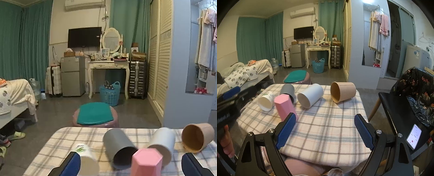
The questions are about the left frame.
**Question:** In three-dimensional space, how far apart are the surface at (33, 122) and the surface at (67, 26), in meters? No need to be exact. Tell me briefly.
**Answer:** Best guess: 2.2 metres.

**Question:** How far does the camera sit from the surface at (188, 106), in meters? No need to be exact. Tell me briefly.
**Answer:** Estimated at 1.4 metres.

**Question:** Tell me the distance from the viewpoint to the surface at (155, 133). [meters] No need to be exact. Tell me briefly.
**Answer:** Roughly 0.3 metres.

